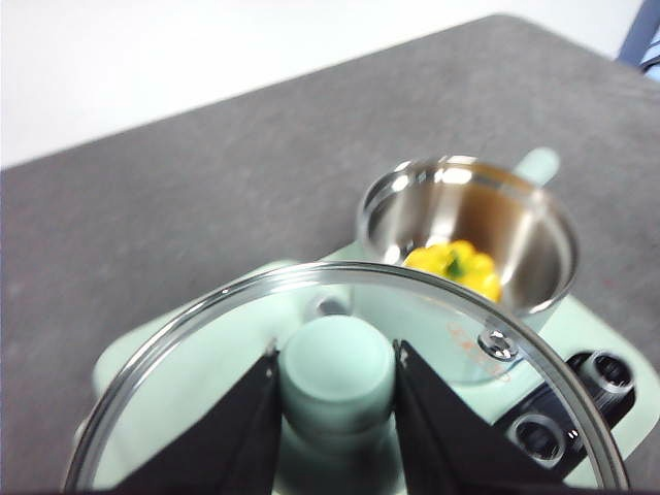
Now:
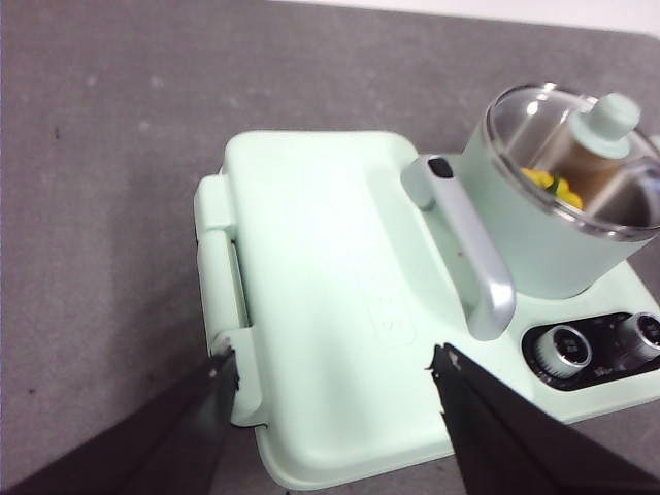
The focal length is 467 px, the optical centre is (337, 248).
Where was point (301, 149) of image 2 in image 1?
hidden
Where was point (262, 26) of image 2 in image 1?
[115, 168]
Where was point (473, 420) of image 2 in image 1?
on the gripper
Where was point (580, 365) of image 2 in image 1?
[556, 458]
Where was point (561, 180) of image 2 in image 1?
[461, 247]
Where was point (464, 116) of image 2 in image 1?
[353, 178]
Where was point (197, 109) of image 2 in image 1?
[69, 300]
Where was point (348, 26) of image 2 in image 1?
[206, 129]
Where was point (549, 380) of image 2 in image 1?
hidden
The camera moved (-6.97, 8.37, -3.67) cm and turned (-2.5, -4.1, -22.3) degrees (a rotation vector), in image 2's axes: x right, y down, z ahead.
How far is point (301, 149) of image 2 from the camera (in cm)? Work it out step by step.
Same point in image 1: hidden, so can't triangulate
Depth by eye: about 37.0 cm
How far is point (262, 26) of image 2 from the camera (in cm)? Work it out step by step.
Same point in image 1: (115, 168)
Lens distortion: small
Without the rotation = (115, 168) rotated by (2.5, 4.1, 22.3) degrees = (201, 79)
Shift in x = 201 - 262 = -61 px
Pixels from centre = 201 - 337 = -136 px
Depth = (focal length * move right - pixels from centre * move ahead) / shift = (467 * (-6.97) - (-136) * (-3.67)) / (-61) = (-3254.99 - 499.12) / (-61) = -3754.11 / (-61) = 61.5 cm
